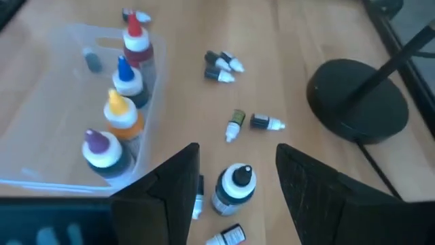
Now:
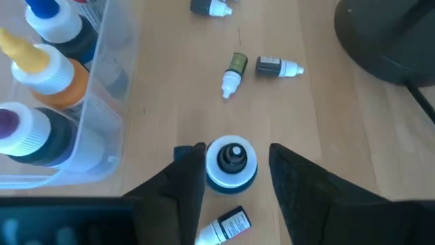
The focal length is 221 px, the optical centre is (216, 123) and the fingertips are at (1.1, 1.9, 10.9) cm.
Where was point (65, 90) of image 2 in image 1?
[131, 127]
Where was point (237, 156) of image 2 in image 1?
[247, 172]
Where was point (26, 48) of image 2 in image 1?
[121, 100]
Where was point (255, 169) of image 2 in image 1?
[254, 187]
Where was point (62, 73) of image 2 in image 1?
[133, 116]
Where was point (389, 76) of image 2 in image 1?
[345, 135]
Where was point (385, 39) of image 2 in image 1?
[340, 110]
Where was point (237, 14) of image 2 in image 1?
[238, 82]
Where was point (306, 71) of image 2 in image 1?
[287, 126]
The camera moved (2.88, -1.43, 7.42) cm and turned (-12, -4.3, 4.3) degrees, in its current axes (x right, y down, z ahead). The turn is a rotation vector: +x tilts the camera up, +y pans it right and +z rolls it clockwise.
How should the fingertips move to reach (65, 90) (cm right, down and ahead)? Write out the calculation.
Same point in image 1: (131, 127)
Lens distortion: small
Without the rotation = (131, 127) rotated by (12, 4.3, -4.3) degrees = (147, 86)
Parallax in x = 147 - 65 = 82 px
Pixels from centre = 147 - 216 = -69 px
Depth = (focal length × move right - pixels from centre × move ahead) / parallax = (221 × 2.88 - (-69) × 7.42) / 82 = (636.48 - (-511.98)) / 82 = 1148.46 / 82 = 14.0 cm
Right of the camera = (x - centre x) × depth / focal length = (65 - 216) × 14.0 / 221 = -9.6 cm
Down from the camera = (y - centre y) × depth / focal length = (90 - 123) × 14.0 / 221 = -2.1 cm
Offset = (right, down, depth) - fingertips = (-9.6, -2.1, 14.0) - (1.1, 1.9, 10.9) = (-10.7, -4.0, 3.1) cm
Between the fingers? no
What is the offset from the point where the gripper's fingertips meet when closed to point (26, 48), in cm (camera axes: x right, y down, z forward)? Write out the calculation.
Same point in image 1: (121, 100)
Lens distortion: small
Without the rotation = (121, 100) rotated by (12, 4.3, -4.3) degrees = (133, 60)
Parallax in x = 133 - 26 = 107 px
Pixels from centre = 133 - 216 = -83 px
Depth = (focal length × move right - pixels from centre × move ahead) / parallax = (221 × 2.88 - (-83) × 7.42) / 107 = (636.48 - (-615.86)) / 107 = 1252.34 / 107 = 11.7 cm
Right of the camera = (x - centre x) × depth / focal length = (26 - 216) × 11.7 / 221 = -10.1 cm
Down from the camera = (y - centre y) × depth / focal length = (48 - 123) × 11.7 / 221 = -4.0 cm
Offset = (right, down, depth) - fingertips = (-10.1, -4.0, 11.7) - (1.1, 1.9, 10.9) = (-11.2, -5.9, 0.8) cm
Between the fingers? no
